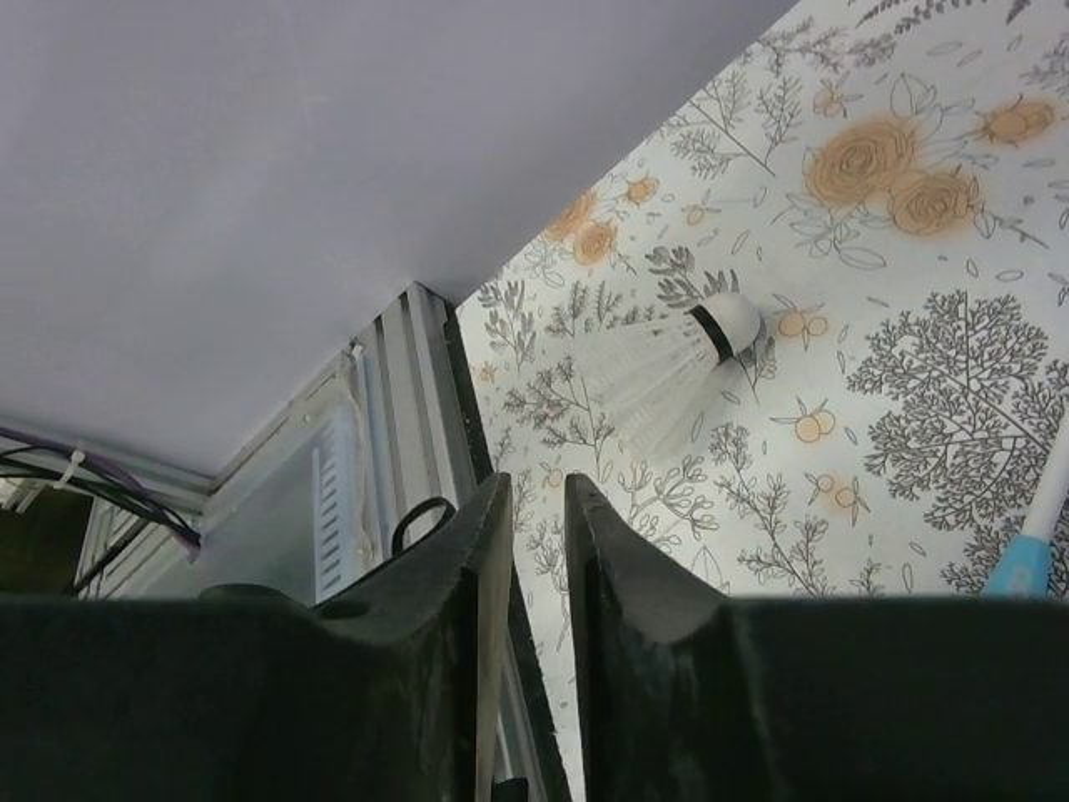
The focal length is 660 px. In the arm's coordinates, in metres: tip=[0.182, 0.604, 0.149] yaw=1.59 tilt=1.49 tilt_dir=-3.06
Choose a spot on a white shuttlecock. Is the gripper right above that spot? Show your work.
White shuttlecock: pixel (665, 366)
Going straight down, the gripper lands at: (768, 617)
Offset right in the image: about -0.016 m
Offset up in the image: about 0.107 m
Image right, in the arm's axes = (cos(yaw), sin(yaw)) = (cos(1.59), sin(1.59)) = (-0.019, 1.000)
Image up, in the arm's axes = (-sin(yaw), cos(yaw)) = (-1.000, -0.019)
Move = offset right * image right + offset up * image up = -0.016 * (-0.019, 1.000) + 0.107 * (-1.000, -0.019) = (-0.107, -0.018) m
Goal = tip + move = (0.182, 0.604) + (-0.107, -0.018) = (0.075, 0.586) m
Distance to move = sqrt((-0.107)^2 + (-0.018)^2) = 0.109 m
Lined up (within 0.02 m)? 0.109 >= 0.02, so no
